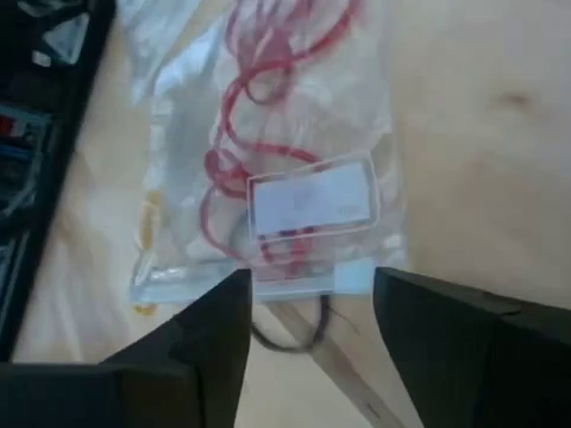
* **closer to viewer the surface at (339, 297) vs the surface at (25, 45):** The surface at (339, 297).
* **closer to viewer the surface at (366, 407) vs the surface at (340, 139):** The surface at (366, 407).
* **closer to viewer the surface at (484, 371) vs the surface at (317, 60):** The surface at (484, 371).
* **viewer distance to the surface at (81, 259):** 13 inches.
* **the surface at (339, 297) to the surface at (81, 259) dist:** 11 inches.
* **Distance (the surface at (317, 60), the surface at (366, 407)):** 5 inches.
